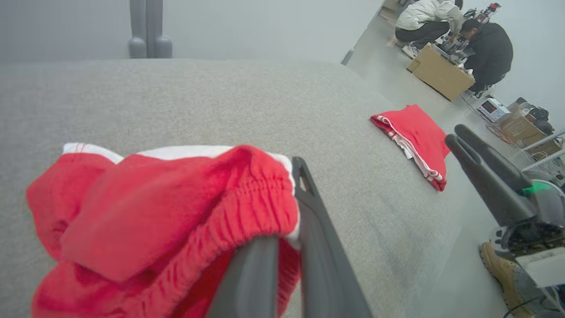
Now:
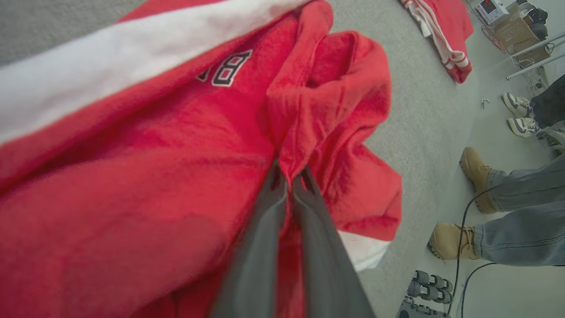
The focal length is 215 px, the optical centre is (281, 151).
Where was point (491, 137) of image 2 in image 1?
hidden
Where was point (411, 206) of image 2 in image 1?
[398, 285]
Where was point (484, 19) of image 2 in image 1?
[487, 118]
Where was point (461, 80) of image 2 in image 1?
[441, 189]
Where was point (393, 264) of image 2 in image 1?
out of view
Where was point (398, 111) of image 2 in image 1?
[385, 215]
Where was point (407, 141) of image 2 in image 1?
[393, 236]
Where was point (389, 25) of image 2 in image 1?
[379, 155]
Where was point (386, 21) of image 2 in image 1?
[377, 152]
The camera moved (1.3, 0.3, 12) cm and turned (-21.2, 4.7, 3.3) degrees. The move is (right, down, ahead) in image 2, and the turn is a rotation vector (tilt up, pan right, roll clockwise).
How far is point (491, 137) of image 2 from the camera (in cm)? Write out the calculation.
Match in image 1: hidden, so can't triangulate
Depth: about 115.6 cm
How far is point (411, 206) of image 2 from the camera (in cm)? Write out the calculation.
Match in image 1: (398, 285)
Lens distortion: small
With the camera's turn undone = (398, 285) rotated by (21.2, -4.7, -3.3) degrees = (367, 184)
Parallax in x = 367 - 411 = -44 px
Pixels from centre = 367 - 281 = 86 px
Depth = (focal length * move right - pixels from centre * move ahead) / parallax = (215 * 1.3 - 86 * 12) / (-44) = (279.5 - 1032) / (-44) = -752.5 / (-44) = 17.1 cm
